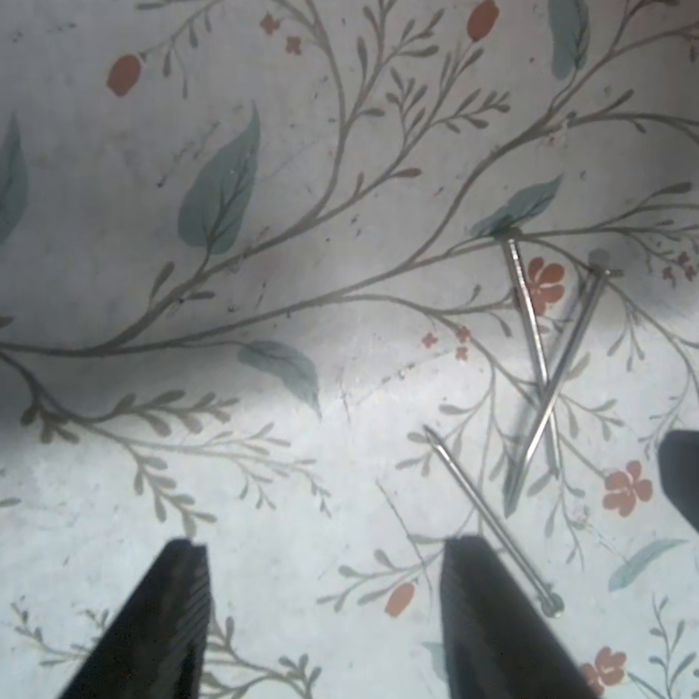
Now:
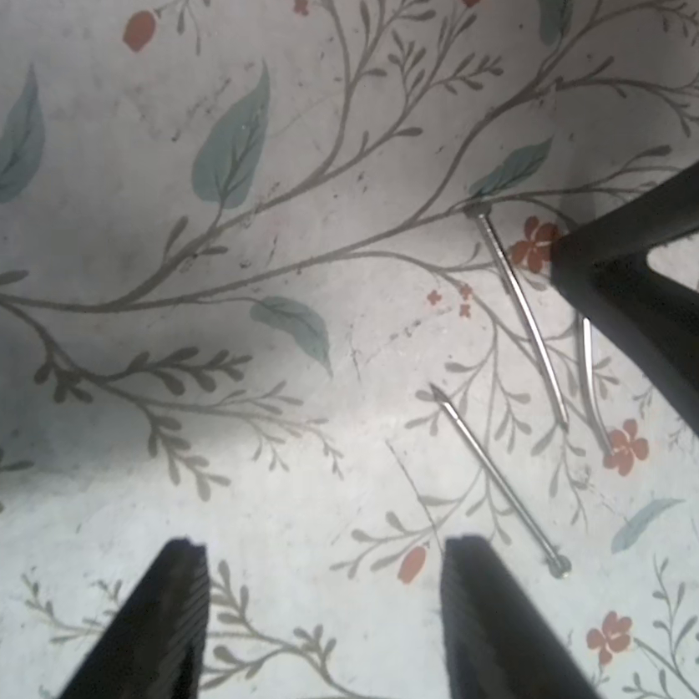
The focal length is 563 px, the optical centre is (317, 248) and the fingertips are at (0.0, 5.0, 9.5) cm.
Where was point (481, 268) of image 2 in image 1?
[480, 310]
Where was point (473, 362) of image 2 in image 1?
[469, 405]
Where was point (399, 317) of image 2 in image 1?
[392, 360]
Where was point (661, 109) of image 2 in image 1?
[683, 144]
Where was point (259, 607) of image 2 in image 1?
[244, 637]
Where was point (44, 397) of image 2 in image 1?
[31, 437]
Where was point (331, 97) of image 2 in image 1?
[324, 138]
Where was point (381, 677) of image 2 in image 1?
out of view
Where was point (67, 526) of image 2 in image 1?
[54, 559]
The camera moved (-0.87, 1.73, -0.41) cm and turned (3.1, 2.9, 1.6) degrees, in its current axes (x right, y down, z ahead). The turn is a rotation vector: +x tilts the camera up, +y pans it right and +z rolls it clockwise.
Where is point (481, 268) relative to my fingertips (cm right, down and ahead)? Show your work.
Match in image 1: (480, 310)
Lens distortion: small
Corrected for the turn = (480, 310) rotated by (-3.1, -2.9, -1.6) degrees = (453, 336)
Shift in y = 336 − 268 = 68 px
Pixels from centre = 336 − 248 = 88 px
Depth = (focal length × move down − pixels from centre × move ahead) ÷ shift = (563 × 1.73 − 88 × (-0.41)) ÷ 68 = (973.99 − (-36.08)) ÷ 68 = 1010.07 ÷ 68 = 14.9 cm
Right of the camera = (x − centre x) × depth ÷ focal length = (481 − 317) × 14.9 ÷ 563 = 4.3 cm
Down from the camera = (y − centre y) × depth ÷ focal length = (268 − 248) × 14.9 ÷ 563 = 0.5 cm
From the fingertips = (right, down, depth) − fingertips = (4.3, 0.5, 14.9) − (0.0, 5.0, 9.5) = (4.3, -4.5, 5.4) cm
Between the fingers? no
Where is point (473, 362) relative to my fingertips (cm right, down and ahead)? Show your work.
Match in image 1: (469, 405)
Lens distortion: small
Corrected for the turn = (469, 405) rotated by (-3.1, -2.9, -1.6) degrees = (446, 432)
Shift in y = 432 − 362 = 70 px
Pixels from centre = 432 − 248 = 184 px
Depth = (focal length × move down − pixels from centre × move ahead) ÷ shift = (563 × 1.73 − 184 × (-0.41)) ÷ 70 = (973.99 − (-75.44)) ÷ 70 = 1049.43 ÷ 70 = 15.0 cm
Right of the camera = (x − centre x) × depth ÷ focal length = (473 − 317) × 15.0 ÷ 563 = 4.2 cm
Down from the camera = (y − centre y) × depth ÷ focal length = (362 − 248) × 15.0 ÷ 563 = 3.0 cm
From the fingertips = (right, down, depth) − fingertips = (4.2, 3.0, 15.0) − (0.0, 5.0, 9.5) = (4.2, -2.0, 5.5) cm
Between the fingers? no
